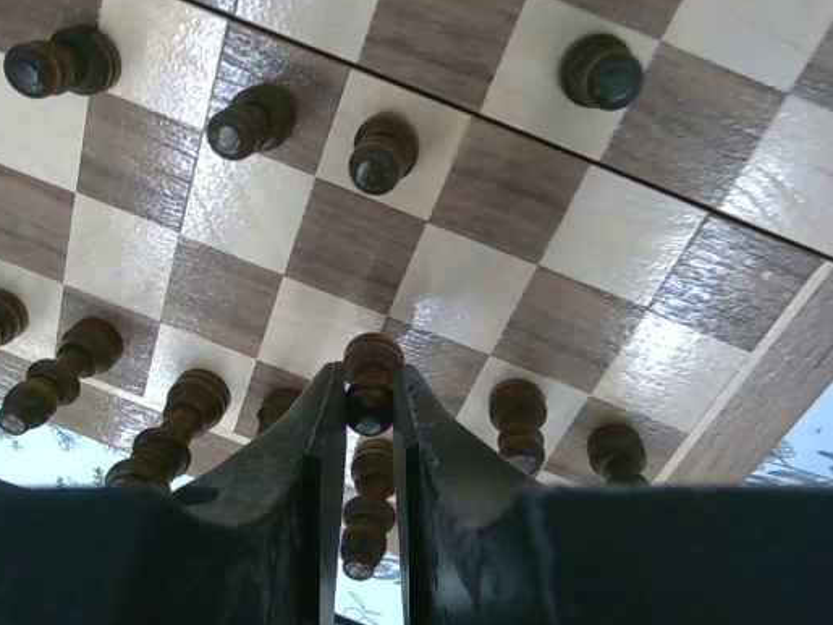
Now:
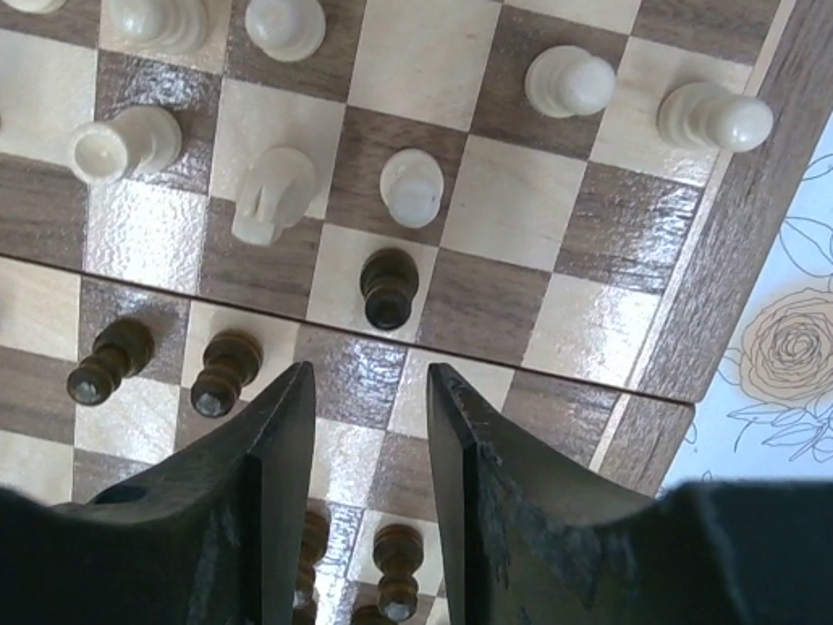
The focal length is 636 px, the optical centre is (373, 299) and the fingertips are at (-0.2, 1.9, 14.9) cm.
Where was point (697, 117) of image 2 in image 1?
out of view
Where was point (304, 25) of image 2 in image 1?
out of view
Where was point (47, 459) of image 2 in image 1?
[146, 245]
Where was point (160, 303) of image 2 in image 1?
[314, 69]
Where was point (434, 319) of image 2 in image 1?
[629, 134]
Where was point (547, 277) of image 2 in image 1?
[780, 99]
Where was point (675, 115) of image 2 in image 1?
out of view
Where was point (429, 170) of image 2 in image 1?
out of view
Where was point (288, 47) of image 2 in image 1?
out of view
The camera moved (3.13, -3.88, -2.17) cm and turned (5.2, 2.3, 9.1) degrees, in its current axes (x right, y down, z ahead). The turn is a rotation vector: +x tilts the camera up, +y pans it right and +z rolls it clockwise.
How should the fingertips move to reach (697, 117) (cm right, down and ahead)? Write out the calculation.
In image 1: out of view, so can't triangulate
Estimated depth ≈ 13.8 cm
Right of the camera = (x - centre x) * depth / focal length = (697 - 373) * 13.8 / 636 = 7.0 cm
Down from the camera = (y - centre y) * depth / focal length = (117 - 299) * 13.8 / 636 = -3.9 cm
Offset = (right, down, depth) - fingertips = (7.0, -3.9, 13.8) - (-0.2, 1.9, 14.9) = (7.2, -5.8, -1.1) cm
If I closed now, would that point be between the fingertips? no
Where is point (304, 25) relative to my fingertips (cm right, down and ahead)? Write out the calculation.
In image 1: out of view, so can't triangulate
Estimated depth ≈ 13.1 cm
Right of the camera = (x - centre x) * depth / focal length = (304 - 373) * 13.1 / 636 = -1.4 cm
Down from the camera = (y - centre y) * depth / focal length = (25 - 299) * 13.1 / 636 = -5.6 cm
Offset = (right, down, depth) - fingertips = (-1.4, -5.6, 13.1) - (-0.2, 1.9, 14.9) = (-1.2, -7.5, -1.8) cm
If I closed now, would that point be between the fingertips? no
